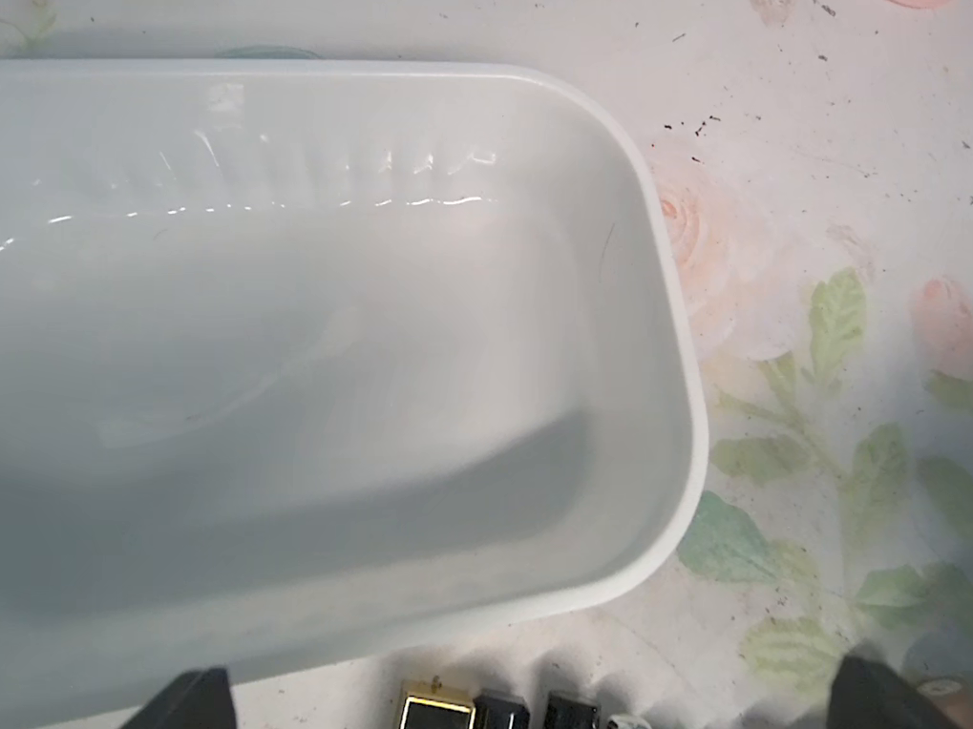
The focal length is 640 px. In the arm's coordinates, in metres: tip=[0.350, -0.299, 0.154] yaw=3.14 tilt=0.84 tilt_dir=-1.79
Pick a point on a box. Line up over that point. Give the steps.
Box: at (666, 297)
Where the gripper would land: (437, 609)
Error right in the picture ≈ 0.064 m
Error up in the picture ≈ 0.089 m
Picture right, in the arm's axes = (cos(yaw), sin(yaw)) = (cos(3.14), sin(3.14)) = (-1.000, 0.002)
Picture up, in the arm's axes = (-sin(yaw), cos(yaw)) = (-0.002, -1.000)
Move = error right · picture right + error up · picture up = 0.064 · (-1.000, 0.002) + 0.089 · (-0.002, -1.000) = (-0.064, -0.089) m
Target = tip + move = (0.350, -0.299) + (-0.064, -0.089) = (0.286, -0.388) m
Length of the move = √((-0.064)² + (-0.089)²) = 0.110 m
Lined up to begin with (within 0.02 m)? 0.110 ≥ 0.02, so no
